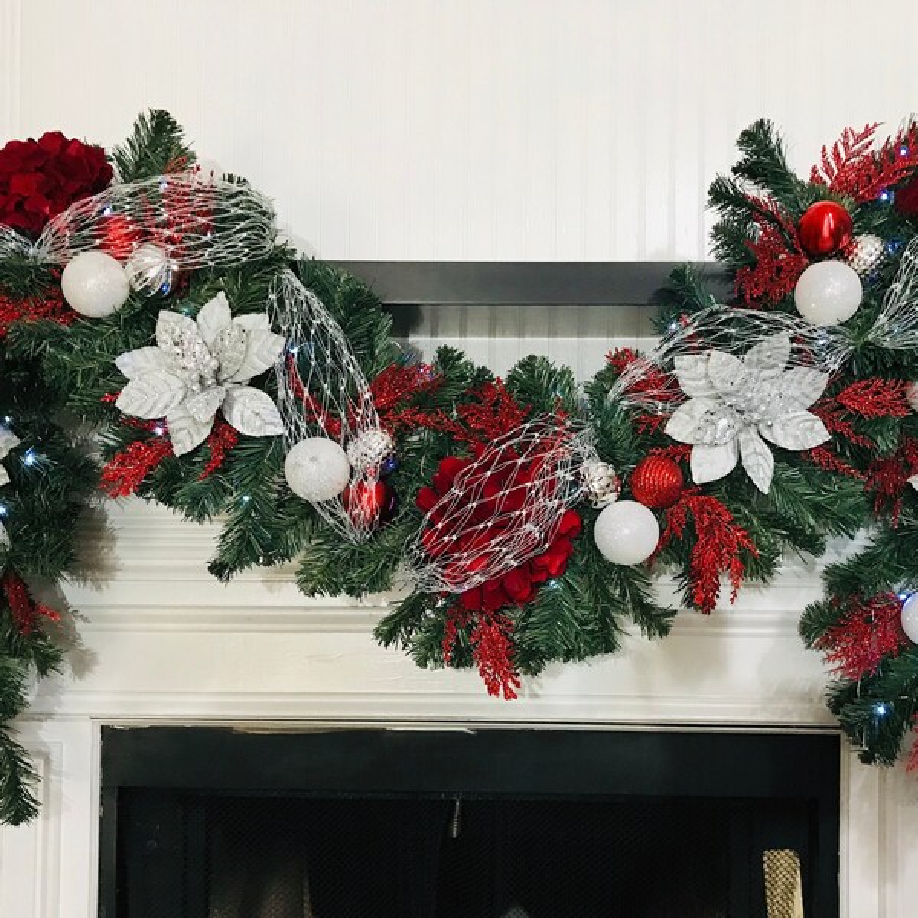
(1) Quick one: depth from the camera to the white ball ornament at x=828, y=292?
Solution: 1.82m.
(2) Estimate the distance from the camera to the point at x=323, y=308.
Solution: 1.88m.
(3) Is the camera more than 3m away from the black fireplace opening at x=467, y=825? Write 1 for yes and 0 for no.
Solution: 0
